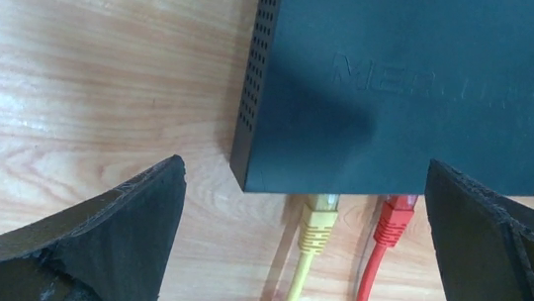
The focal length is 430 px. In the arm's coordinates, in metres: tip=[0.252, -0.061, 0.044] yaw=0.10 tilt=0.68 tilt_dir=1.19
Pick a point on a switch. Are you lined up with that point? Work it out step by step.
Switch: pixel (413, 74)
Spot straight below the gripper: (292, 156)
Gap right in the picture ≈ 0.050 m
Gap up in the picture ≈ 0.028 m
Picture right, in the arm's axes = (cos(yaw), sin(yaw)) = (cos(0.10), sin(0.10)) = (0.995, 0.100)
Picture up, in the arm's axes = (-sin(yaw), cos(yaw)) = (-0.100, 0.995)
Move = gap right · picture right + gap up · picture up = 0.050 · (0.995, 0.100) + 0.028 · (-0.100, 0.995) = (0.047, 0.033) m
New position = tip + move = (0.252, -0.061) + (0.047, 0.033) = (0.299, -0.028) m
Length of the move = √(0.047² + 0.033²) = 0.057 m
Lined up (within 0.02 m)? 0.057 ≥ 0.02, so no
